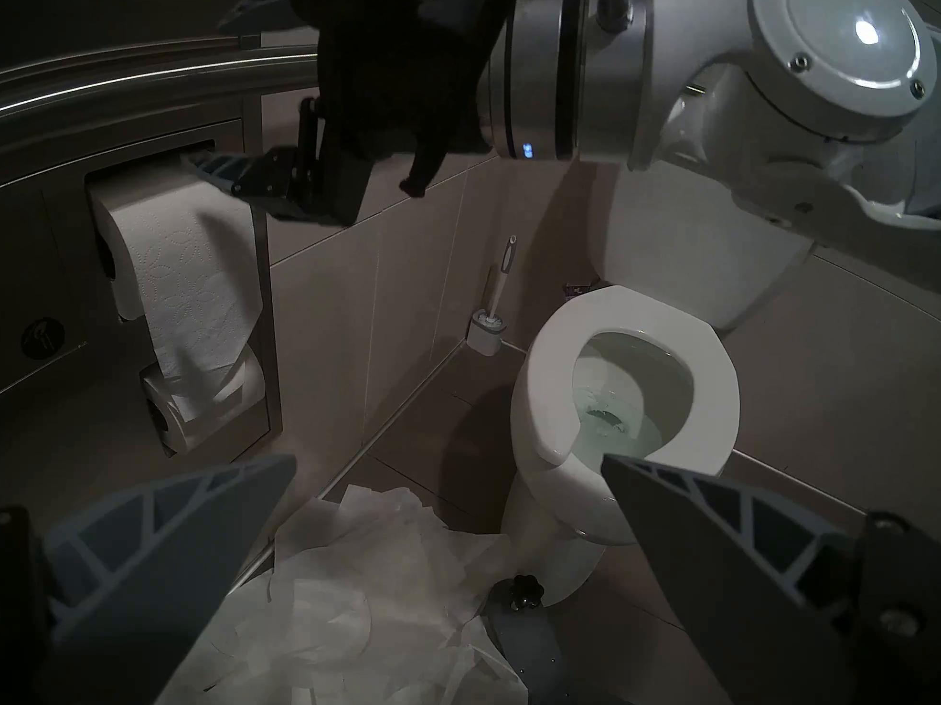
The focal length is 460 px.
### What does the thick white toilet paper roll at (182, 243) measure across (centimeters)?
12.8 cm

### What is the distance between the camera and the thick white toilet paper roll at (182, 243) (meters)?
0.364 m

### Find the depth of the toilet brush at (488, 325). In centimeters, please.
140.0 cm

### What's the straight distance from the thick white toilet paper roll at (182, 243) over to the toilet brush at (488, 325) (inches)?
43.0 in

